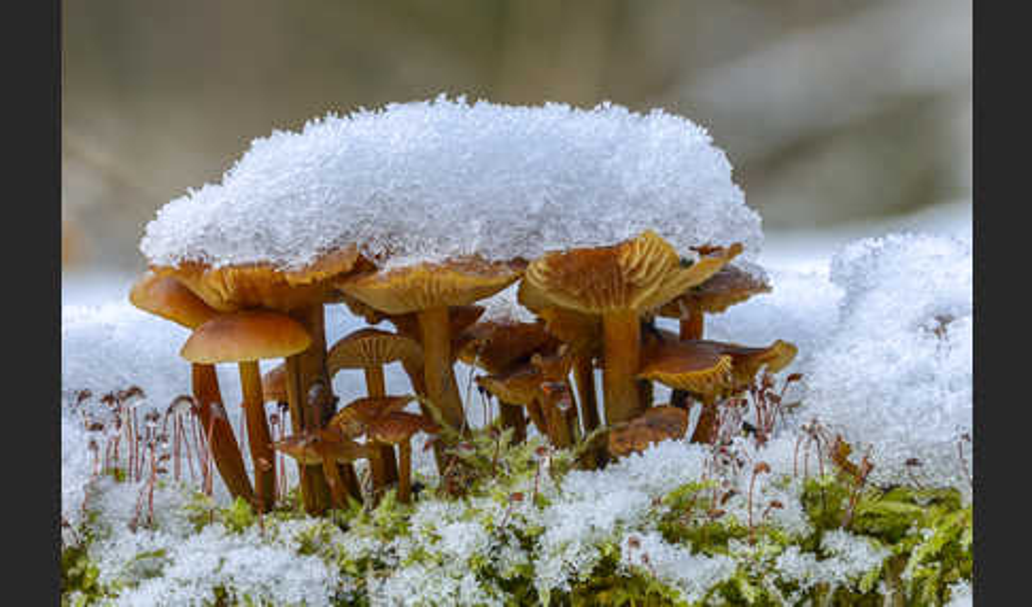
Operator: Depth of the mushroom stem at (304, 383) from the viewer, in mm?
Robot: About 197 mm.
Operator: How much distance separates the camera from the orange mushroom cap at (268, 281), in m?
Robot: Roughly 0.178 m.
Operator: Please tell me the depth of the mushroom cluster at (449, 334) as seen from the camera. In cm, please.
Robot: Estimated at 19.6 cm.
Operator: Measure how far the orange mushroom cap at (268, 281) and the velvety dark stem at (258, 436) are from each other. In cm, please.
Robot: About 3.6 cm apart.
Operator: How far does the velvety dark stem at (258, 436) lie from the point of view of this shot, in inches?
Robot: Somewhere near 7.8 in.
